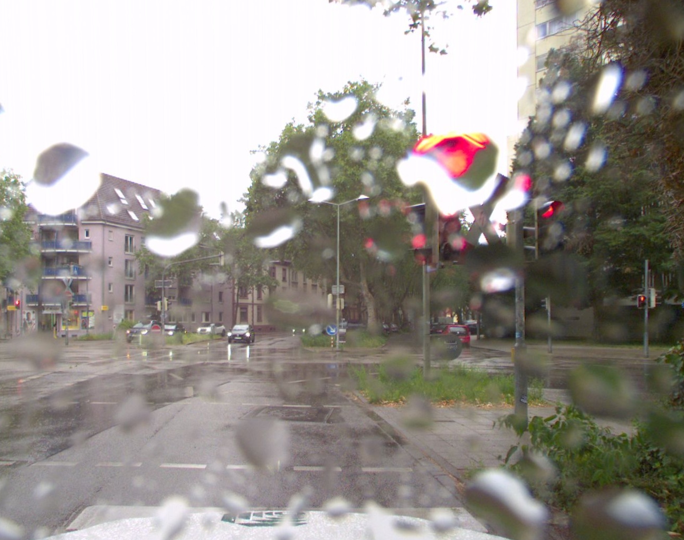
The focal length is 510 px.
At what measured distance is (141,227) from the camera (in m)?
55.3

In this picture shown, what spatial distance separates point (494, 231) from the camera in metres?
7.57

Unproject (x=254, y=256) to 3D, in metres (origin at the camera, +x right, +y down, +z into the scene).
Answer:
(-11.46, -1.69, 63.94)

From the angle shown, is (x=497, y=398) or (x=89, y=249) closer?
(x=497, y=398)

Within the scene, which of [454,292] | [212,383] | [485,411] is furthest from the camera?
[212,383]

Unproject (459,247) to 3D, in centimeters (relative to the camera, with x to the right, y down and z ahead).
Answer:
(152, -29, 745)

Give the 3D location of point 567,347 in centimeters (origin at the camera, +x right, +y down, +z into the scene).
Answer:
(283, 102, 716)

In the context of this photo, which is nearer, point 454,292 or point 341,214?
point 454,292

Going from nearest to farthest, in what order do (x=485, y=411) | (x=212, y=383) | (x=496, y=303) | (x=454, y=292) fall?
(x=454, y=292) → (x=485, y=411) → (x=212, y=383) → (x=496, y=303)

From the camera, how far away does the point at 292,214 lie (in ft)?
114

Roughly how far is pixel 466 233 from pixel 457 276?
0.60 meters

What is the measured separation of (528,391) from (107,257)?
4974 cm

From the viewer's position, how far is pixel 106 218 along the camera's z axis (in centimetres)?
5111

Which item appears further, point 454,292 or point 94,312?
point 94,312

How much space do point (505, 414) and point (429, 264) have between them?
13.0 feet

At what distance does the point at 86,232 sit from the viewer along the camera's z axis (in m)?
50.4

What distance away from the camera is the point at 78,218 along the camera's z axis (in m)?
50.2

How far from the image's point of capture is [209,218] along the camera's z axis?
5506cm

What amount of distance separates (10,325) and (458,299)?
61262 millimetres

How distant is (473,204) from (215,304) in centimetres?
6332

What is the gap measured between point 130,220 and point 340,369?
37.5 meters

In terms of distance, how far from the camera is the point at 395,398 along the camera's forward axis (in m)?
9.48

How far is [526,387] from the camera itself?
1044 centimetres
